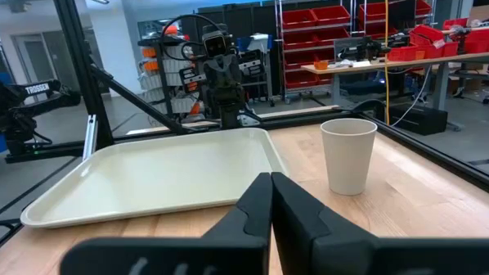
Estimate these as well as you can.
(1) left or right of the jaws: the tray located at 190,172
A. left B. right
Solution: A.
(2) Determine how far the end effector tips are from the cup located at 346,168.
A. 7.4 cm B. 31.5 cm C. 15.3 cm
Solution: B.
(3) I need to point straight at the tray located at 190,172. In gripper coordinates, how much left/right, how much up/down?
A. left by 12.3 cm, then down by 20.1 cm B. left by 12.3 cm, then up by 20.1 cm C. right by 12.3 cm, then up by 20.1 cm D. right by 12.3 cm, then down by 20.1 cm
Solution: A.
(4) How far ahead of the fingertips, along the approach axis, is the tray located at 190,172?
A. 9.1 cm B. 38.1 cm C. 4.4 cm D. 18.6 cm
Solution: B.
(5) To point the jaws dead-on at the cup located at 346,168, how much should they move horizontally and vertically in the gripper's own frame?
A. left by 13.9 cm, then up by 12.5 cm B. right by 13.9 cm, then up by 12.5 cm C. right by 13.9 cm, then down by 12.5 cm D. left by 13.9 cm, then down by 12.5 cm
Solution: C.
